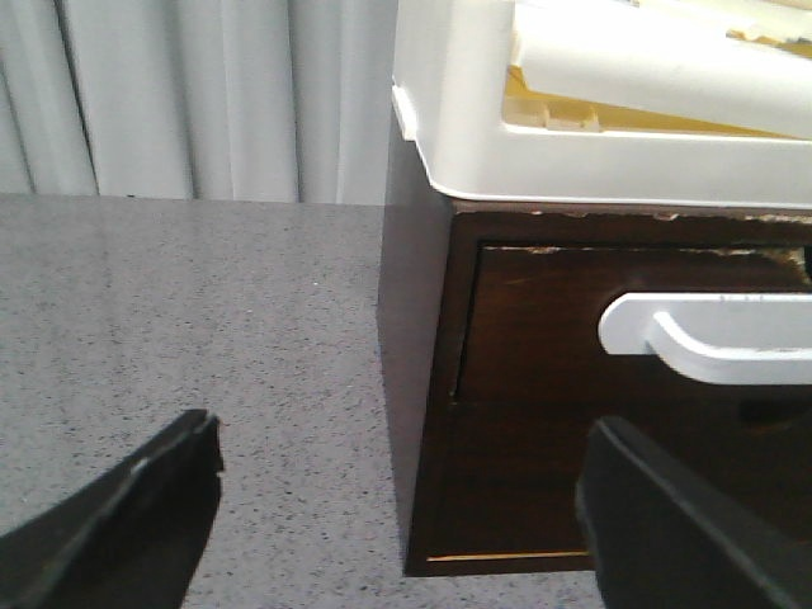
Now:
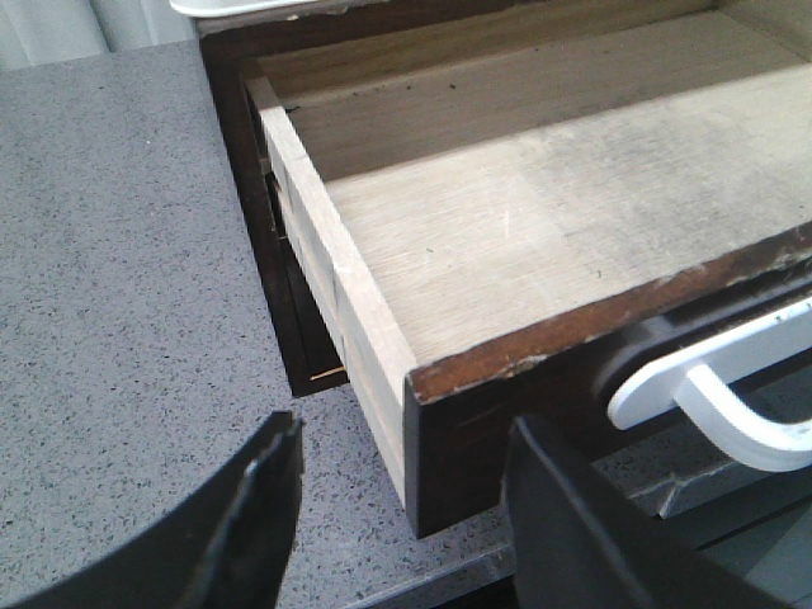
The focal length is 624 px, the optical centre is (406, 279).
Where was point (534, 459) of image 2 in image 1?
on the gripper
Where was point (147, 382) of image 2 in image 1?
[265, 514]
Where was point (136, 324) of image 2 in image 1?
[268, 450]
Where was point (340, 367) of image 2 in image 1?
[463, 556]
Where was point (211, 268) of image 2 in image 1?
[347, 413]
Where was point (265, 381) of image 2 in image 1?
[378, 547]
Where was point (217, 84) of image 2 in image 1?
[453, 254]
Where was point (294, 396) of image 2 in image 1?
[406, 574]
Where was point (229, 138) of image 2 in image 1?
[444, 302]
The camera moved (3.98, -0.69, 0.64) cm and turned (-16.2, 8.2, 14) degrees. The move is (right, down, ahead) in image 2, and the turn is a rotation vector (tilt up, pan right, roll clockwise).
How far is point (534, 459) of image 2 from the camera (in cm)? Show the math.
Match in image 1: it moves with the camera, so can't triangulate
Estimated depth ≈ 9.8 cm
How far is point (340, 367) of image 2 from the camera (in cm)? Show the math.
Match in image 1: (463, 556)
Lens distortion: small
Corrected for the turn = (463, 556) rotated by (16.2, -8.2, -14) degrees = (412, 354)
Parallax in x = 412 − 340 = 72 px
Pixels from centre = 412 − 406 = 6 px
Depth = (focal length × move right − pixels from centre × move ahead) ÷ parallax = (624 × 3.98 − 6 × 0.64) ÷ 72 = (2483.52 − 3.84) ÷ 72 = 2479.68 ÷ 72 = 34.4 cm
